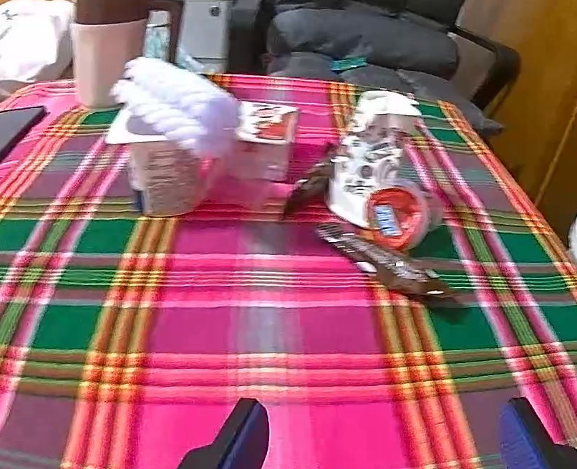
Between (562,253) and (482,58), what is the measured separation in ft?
2.465

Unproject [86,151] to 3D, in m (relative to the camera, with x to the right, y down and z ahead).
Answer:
(-0.179, -0.075, 0.352)

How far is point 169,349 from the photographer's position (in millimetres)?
196

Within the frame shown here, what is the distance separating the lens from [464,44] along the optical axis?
36.95 inches

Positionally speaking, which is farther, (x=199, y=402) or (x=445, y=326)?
(x=445, y=326)

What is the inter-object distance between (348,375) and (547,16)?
798 millimetres

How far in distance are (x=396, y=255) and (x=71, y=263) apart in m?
0.191

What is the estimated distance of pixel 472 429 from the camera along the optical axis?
0.165 meters

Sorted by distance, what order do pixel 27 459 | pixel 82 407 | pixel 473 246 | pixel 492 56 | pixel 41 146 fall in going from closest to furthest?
pixel 27 459
pixel 82 407
pixel 473 246
pixel 41 146
pixel 492 56

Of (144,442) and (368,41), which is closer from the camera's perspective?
(144,442)

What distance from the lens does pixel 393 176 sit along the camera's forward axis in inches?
10.57

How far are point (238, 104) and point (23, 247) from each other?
0.163m

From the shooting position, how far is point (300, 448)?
6.24 inches

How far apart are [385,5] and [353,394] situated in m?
0.906

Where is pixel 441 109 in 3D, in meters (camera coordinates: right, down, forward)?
(0.182, -0.159, 0.508)

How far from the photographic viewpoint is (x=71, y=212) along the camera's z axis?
0.280 meters

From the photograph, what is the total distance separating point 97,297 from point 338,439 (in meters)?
0.144

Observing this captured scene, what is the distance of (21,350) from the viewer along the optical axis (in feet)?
0.610

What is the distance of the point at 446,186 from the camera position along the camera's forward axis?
13.62 inches

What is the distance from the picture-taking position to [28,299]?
21.4cm

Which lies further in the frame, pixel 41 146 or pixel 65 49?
pixel 65 49

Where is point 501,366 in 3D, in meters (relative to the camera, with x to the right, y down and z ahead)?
(0.106, 0.066, 0.195)

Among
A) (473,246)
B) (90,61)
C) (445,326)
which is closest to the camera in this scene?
(445,326)
